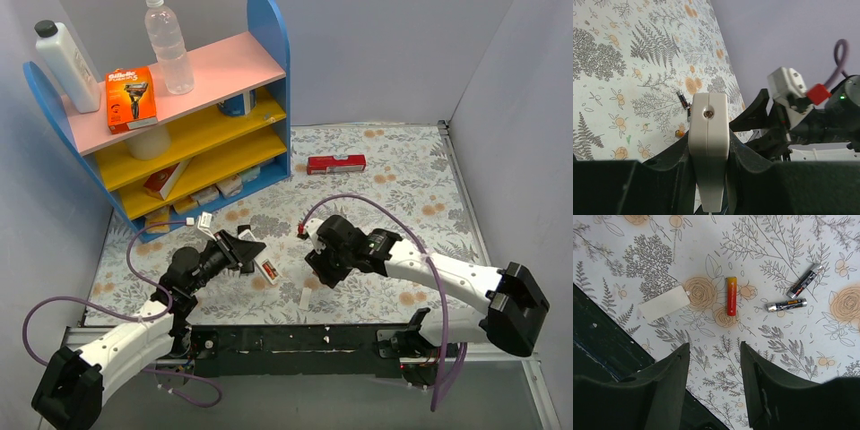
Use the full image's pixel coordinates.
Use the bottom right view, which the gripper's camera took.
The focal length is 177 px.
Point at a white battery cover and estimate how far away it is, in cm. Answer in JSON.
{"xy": [665, 303], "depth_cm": 20.6}
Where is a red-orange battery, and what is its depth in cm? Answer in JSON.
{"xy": [731, 296], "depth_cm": 19.3}
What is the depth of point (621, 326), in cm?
22.5
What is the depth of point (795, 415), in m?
0.053
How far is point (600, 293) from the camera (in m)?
0.210
